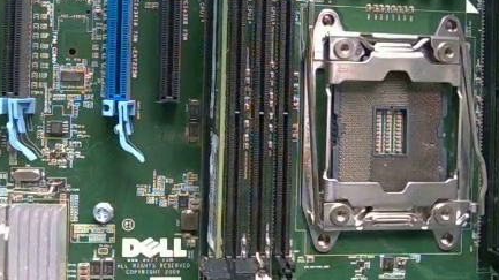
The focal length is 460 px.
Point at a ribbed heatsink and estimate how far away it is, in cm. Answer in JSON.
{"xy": [5, 257], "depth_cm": 17.7}
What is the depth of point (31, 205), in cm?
18.2
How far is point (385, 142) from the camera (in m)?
0.20
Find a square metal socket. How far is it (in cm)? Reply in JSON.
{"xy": [391, 129], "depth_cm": 19.6}
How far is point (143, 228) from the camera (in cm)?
18.9
